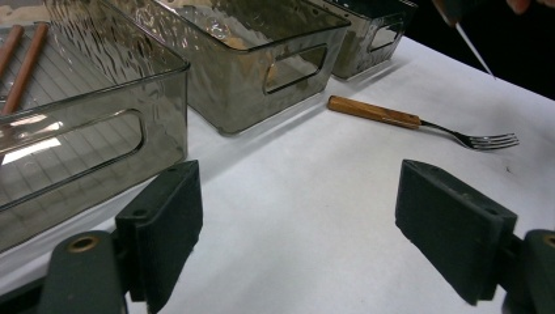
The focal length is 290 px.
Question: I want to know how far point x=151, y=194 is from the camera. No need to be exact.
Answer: 8 centimeters

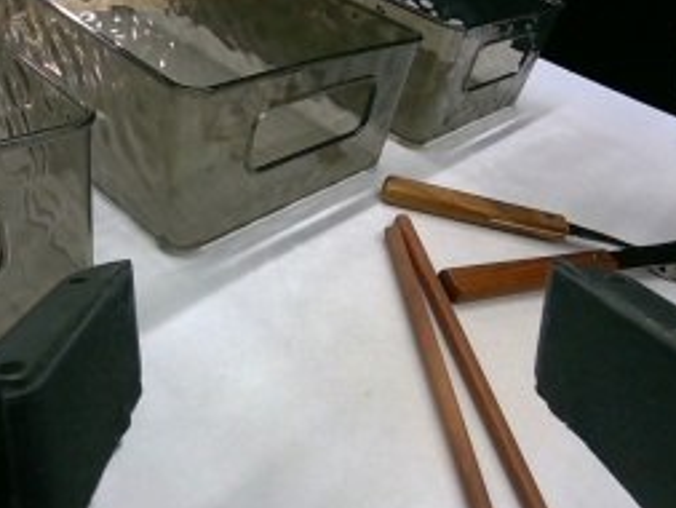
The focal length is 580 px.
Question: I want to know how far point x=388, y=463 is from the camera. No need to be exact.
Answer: 19 centimeters

